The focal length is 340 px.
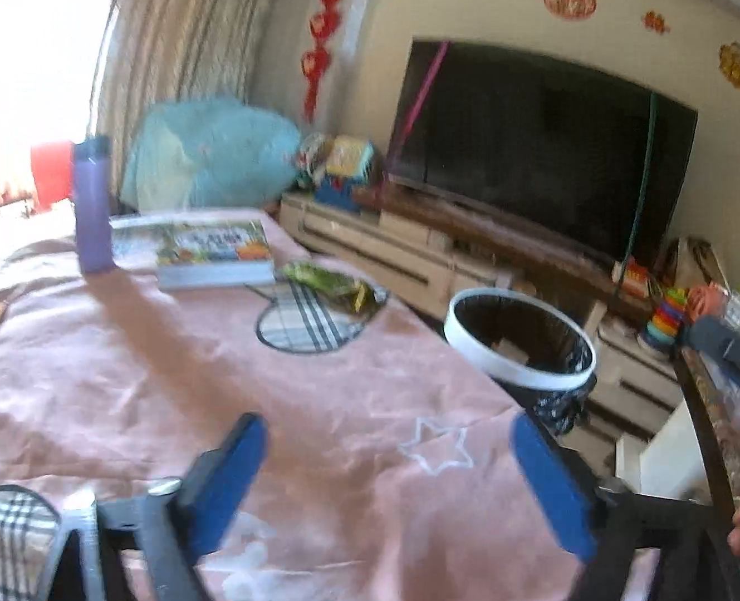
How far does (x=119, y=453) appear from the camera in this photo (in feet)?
0.593

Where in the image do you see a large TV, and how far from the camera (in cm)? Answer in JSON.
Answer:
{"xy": [539, 157], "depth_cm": 110.7}

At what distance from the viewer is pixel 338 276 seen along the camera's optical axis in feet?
1.373

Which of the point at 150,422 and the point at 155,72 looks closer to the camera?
the point at 150,422

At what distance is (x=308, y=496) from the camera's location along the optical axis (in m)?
0.191

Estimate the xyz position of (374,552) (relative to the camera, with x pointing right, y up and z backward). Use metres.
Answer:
(0.001, -0.144, -0.160)

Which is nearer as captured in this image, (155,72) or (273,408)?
(273,408)

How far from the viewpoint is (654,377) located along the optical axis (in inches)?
33.24

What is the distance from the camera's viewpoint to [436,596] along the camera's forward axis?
0.135 m

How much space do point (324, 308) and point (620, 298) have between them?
981mm

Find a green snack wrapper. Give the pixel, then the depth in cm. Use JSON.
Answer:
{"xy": [328, 282], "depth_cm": 40.7}

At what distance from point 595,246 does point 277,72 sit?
2132 mm

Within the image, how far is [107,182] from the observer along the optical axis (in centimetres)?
34.9

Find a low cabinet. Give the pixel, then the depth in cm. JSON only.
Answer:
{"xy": [411, 257], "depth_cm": 128.8}

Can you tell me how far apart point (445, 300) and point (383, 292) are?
2.749 ft

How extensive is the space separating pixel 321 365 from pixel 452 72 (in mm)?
1383

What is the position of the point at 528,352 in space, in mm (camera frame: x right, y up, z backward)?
(230, -74, -460)

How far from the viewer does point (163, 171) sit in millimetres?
1449

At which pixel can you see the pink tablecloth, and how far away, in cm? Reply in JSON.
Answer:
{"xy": [172, 385], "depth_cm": 25.0}

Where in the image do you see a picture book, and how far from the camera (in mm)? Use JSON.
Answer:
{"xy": [211, 255], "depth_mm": 421}

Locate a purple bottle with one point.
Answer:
[91,207]

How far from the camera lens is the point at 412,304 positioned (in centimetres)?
133.5

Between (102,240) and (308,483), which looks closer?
(308,483)
